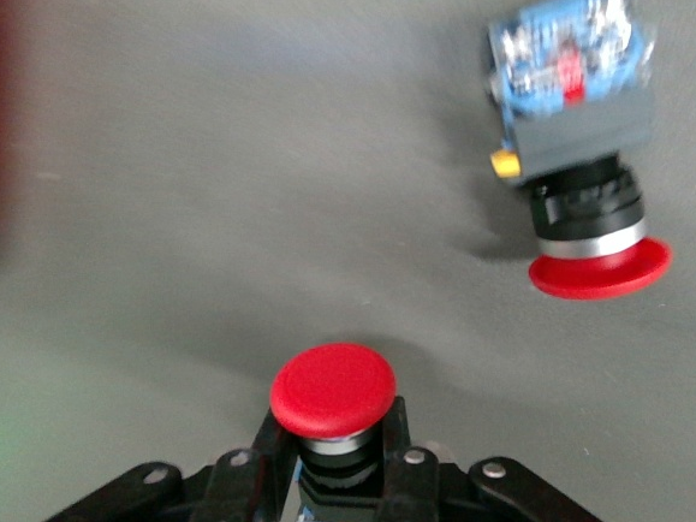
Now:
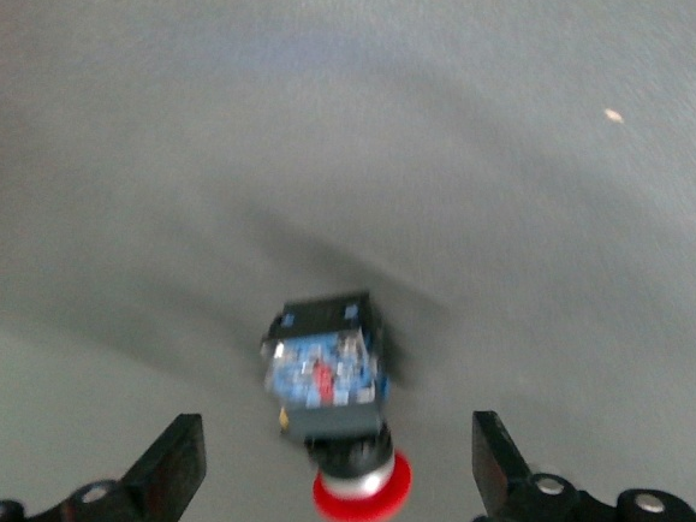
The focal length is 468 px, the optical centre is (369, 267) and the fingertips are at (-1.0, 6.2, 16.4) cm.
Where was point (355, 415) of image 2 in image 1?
[613, 121]
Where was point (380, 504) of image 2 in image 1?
[626, 274]
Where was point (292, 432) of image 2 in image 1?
[521, 174]
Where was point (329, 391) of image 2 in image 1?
[579, 87]
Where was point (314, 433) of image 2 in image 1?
[551, 164]
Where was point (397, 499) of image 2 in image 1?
[648, 271]
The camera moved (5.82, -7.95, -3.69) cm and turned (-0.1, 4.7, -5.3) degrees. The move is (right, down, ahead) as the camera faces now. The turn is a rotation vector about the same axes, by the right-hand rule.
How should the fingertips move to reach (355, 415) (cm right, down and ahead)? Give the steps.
Same point in image 1: (613, 121)
Lens distortion: small
With the camera's turn undone = (613, 121) rotated by (0.1, -4.7, 5.3) degrees = (578, 146)
Disparity in y = 146 − 415 = -269 px
Pixels from centre = 146 − 267 = -121 px
Depth = (focal length × move down − pixels from centre × move ahead) / disparity = (468 × (-7.95) − (-121) × (-3.69)) / (-269) = (-3720.6 − 446.49) / (-269) = -4167.09 / (-269) = 15.5 cm
Right of the camera = (x − centre x) × depth / focal length = (355 − 369) × 15.5 / 468 = -0.5 cm
Down from the camera = (y − centre y) × depth / focal length = (415 − 267) × 15.5 / 468 = 4.9 cm
Offset = (right, down, depth) − fingertips = (-0.5, 4.9, 15.5) − (-1.0, 6.2, 16.4) = (0.5, -1.3, -0.9) cm
Between the fingers? maybe
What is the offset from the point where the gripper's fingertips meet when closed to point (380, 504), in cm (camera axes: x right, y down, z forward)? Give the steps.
Same point in image 1: (626, 274)
Lens distortion: small
With the camera's turn undone = (626, 274) rotated by (0.1, -4.7, 5.3) degrees = (577, 294)
Disparity in y = 294 − 504 = -210 px
Pixels from centre = 294 − 267 = 27 px
Depth = (focal length × move down − pixels from centre × move ahead) / disparity = (468 × (-7.95) − 27 × (-3.69)) / (-210) = (-3720.6 − (-99.63)) / (-210) = -3620.97 / (-210) = 17.2 cm
Right of the camera = (x − centre x) × depth / focal length = (380 − 369) × 17.2 / 468 = 0.4 cm
Down from the camera = (y − centre y) × depth / focal length = (504 − 267) × 17.2 / 468 = 8.7 cm
Offset = (right, down, depth) − fingertips = (0.4, 8.7, 17.2) − (-1.0, 6.2, 16.4) = (1.4, 2.5, 0.8) cm
Between the fingers? no
